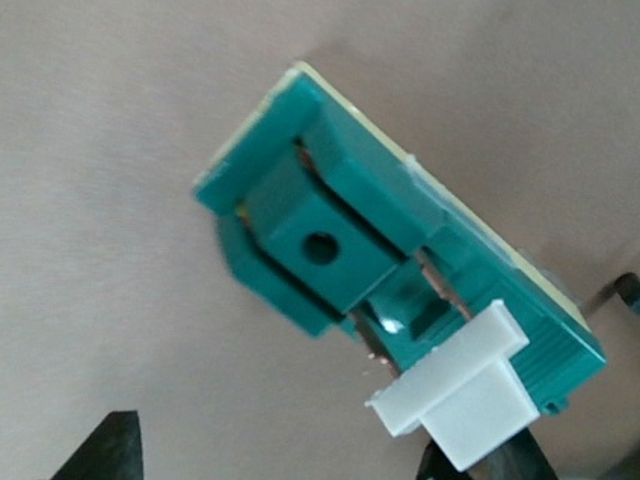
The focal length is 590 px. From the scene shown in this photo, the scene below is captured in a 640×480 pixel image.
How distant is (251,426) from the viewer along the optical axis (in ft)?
0.701

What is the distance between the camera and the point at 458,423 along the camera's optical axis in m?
0.137

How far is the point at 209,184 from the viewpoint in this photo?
154mm

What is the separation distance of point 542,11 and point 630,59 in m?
0.029

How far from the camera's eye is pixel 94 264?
0.190 metres

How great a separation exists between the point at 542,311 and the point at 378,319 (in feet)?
0.150

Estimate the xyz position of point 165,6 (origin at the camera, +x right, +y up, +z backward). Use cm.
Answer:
(-4.1, 6.2, -15.5)

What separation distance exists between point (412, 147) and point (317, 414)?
0.102m

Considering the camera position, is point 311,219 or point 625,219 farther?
point 625,219

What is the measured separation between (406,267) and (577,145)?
0.065m

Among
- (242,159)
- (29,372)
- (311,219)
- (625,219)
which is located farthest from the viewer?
(29,372)

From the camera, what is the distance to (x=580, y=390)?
7.87 inches

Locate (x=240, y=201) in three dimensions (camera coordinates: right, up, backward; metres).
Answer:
(-0.020, 0.010, -0.150)

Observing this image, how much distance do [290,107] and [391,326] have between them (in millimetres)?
62

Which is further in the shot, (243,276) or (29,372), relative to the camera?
(29,372)

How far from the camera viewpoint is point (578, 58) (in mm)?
153

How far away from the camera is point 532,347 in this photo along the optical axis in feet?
0.532

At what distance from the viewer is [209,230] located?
182 millimetres

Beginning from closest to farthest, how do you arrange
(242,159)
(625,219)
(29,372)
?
(242,159), (625,219), (29,372)

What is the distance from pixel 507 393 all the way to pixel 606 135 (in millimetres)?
81

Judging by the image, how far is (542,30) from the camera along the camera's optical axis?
151mm

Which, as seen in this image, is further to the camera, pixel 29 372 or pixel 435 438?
pixel 29 372

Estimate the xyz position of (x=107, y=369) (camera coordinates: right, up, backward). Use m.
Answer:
(-0.072, -0.044, -0.207)
